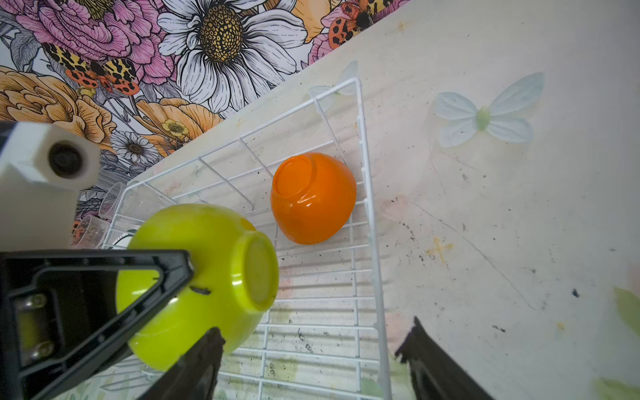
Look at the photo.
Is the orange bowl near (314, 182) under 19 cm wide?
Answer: yes
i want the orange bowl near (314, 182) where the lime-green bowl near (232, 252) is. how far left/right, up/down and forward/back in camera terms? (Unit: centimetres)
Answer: 5.1 cm left, 5.3 cm down and 10.8 cm back
